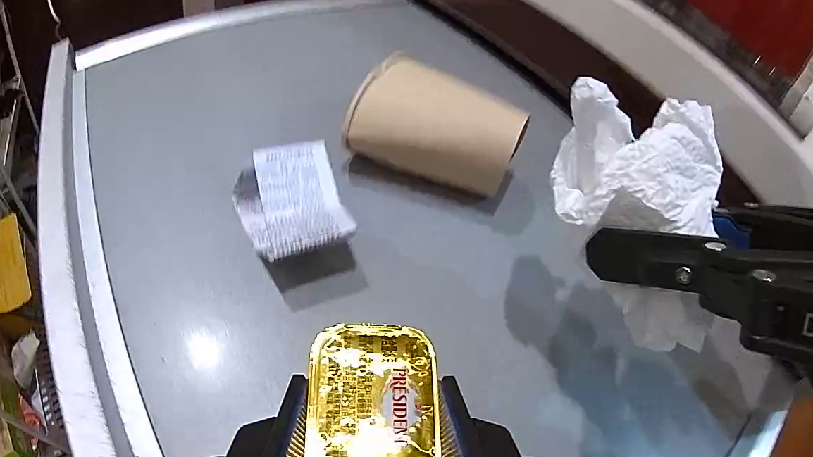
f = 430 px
**With left and right reversed by mistake, which of the printed receipt or the tan paper cup would be picked as 'the one on the left'?**
the tan paper cup

**If this photo were printed across a two-page spread, which page would the towel @ (637, 182) be on, right or left?**
right

**Rotate this picture by 180°. Which side is the tan paper cup on relative to the printed receipt, right or left?**
left

